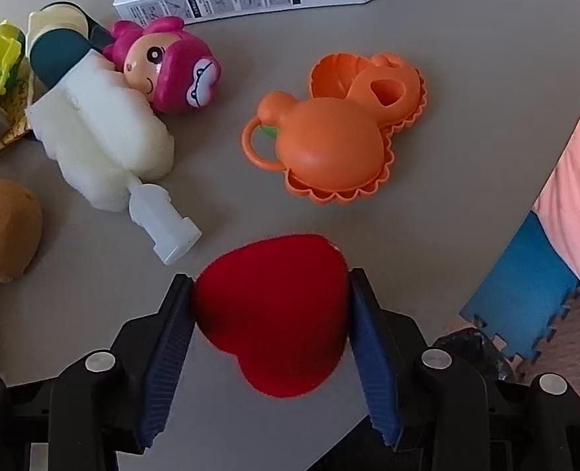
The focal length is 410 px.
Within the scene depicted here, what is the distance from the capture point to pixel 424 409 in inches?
2.78

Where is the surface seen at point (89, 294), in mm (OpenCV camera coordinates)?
(-82, 26, 153)

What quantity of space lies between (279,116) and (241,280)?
0.063 m

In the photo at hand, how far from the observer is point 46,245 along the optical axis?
16.4cm

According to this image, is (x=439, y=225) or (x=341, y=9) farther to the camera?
(x=341, y=9)

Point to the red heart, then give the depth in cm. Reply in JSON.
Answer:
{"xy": [272, 309], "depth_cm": 10.6}

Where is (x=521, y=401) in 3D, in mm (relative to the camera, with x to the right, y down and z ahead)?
(50, 37, 72)

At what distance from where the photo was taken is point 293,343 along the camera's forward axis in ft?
0.345

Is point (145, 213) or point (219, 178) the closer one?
point (145, 213)

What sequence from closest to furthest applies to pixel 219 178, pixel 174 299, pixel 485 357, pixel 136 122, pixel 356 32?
pixel 174 299 < pixel 136 122 < pixel 219 178 < pixel 356 32 < pixel 485 357

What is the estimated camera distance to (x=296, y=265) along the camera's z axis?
0.111 metres

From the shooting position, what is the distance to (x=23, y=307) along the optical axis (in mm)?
154

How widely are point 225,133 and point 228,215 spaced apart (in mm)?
40

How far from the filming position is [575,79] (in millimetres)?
160

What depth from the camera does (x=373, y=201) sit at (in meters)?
0.153

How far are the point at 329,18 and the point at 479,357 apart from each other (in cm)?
60.5

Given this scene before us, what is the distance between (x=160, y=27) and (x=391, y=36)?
11.3 cm

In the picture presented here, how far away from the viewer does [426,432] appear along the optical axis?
0.220ft
